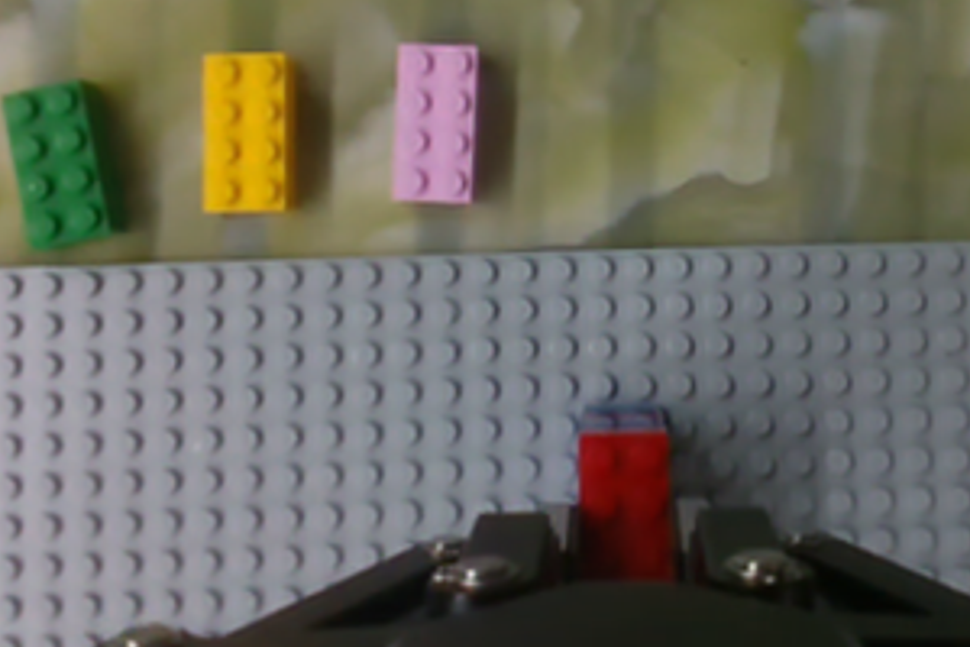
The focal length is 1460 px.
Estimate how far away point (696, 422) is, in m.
0.29
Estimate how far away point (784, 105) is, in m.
0.30
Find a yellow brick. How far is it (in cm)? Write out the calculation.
Pixel: (247, 79)
Edges: (248, 56), (248, 211)
Span in pixels = 211 - 56 = 155 px
Actual span ~ 3.1 cm
Distance from the camera = focal length * actual span / span in pixels = 1460 * 3.1 / 155 = 29.2 cm
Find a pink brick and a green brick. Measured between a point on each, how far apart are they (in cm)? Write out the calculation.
Pink brick: at (434, 66), depth ~ 29.3 cm
Green brick: at (53, 111), depth ~ 28.9 cm
Offset in the image plane ~ 7.5 cm
Depth offset = 29.3 - 28.9 = 0.4 cm
Distance = sqrt(offset in the image plane**2 + depth offset**2) = sqrt(7.5**2 + 0.4**2) = 7.5 cm
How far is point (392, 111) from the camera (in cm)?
30.0
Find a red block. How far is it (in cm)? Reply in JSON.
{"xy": [622, 460], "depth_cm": 22.8}
